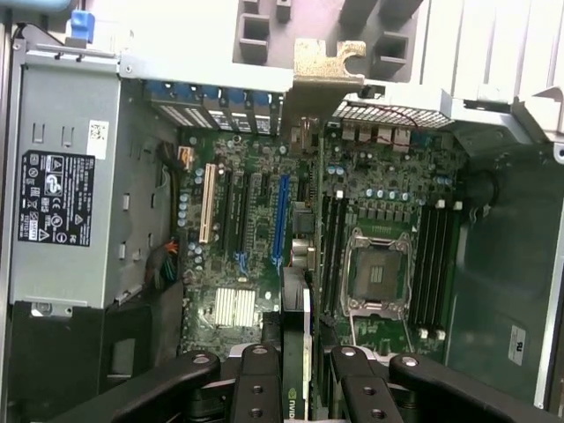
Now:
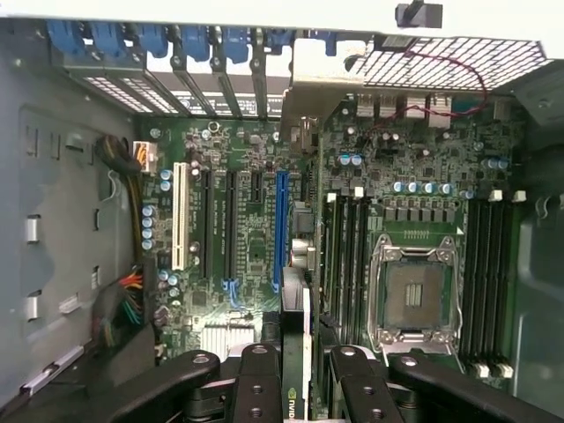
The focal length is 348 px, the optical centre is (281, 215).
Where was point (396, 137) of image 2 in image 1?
[370, 155]
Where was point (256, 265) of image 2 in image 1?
[260, 244]
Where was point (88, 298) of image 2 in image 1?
[145, 254]
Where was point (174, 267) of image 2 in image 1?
[201, 240]
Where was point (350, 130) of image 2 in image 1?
[336, 149]
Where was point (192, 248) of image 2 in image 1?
[214, 228]
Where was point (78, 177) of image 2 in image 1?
[147, 170]
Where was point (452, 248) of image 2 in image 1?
[407, 241]
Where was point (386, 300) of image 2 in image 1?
[355, 277]
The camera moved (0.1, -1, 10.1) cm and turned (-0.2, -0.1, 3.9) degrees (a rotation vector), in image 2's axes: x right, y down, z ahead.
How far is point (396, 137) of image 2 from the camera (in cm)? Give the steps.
In image 1: (370, 155)
Lens distortion: small
With the camera's turn undone = (370, 155) rotated by (0.2, 0.1, -3.9) degrees = (366, 148)
Parallax in x = 366 - 396 = -30 px
Pixels from centre = 366 - 281 = 85 px
Depth = (focal length · move right - pixels from centre · move ahead) / parallax = (348 · 0.1 - 85 · 10.1) / (-30) = (34.8 - 858.5) / (-30) = -823.7 / (-30) = 27.5 cm
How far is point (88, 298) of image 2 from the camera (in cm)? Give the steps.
In image 1: (145, 254)
Lens distortion: small
With the camera's turn undone = (145, 254) rotated by (0.2, 0.1, -3.9) degrees = (149, 262)
Parallax in x = 149 - 88 = 61 px
Pixels from centre = 149 - 281 = -132 px
Depth = (focal length · move right - pixels from centre · move ahead) / parallax = (348 · 0.1 - (-132) · 10.1) / 61 = (34.8 - (-1333.2)) / 61 = 1368 / 61 = 22.4 cm
